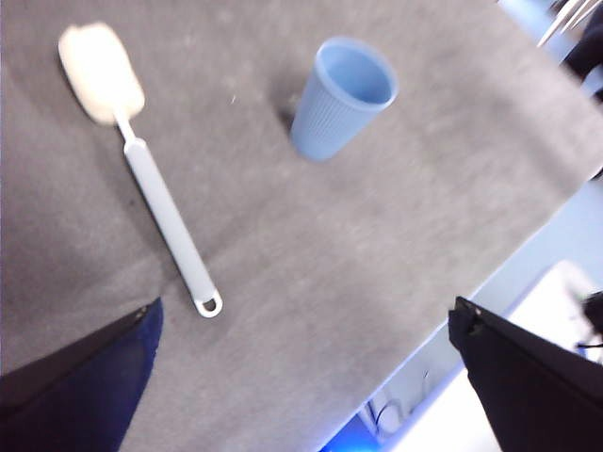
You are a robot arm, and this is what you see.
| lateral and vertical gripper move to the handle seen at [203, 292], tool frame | 8.4 centimetres left, then 9.9 centimetres down |
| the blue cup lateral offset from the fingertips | 4.1 centimetres right |
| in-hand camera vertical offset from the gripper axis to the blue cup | 5.5 centimetres up |
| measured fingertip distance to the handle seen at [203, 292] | 23.0 centimetres |
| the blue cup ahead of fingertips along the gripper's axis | 32.9 centimetres |
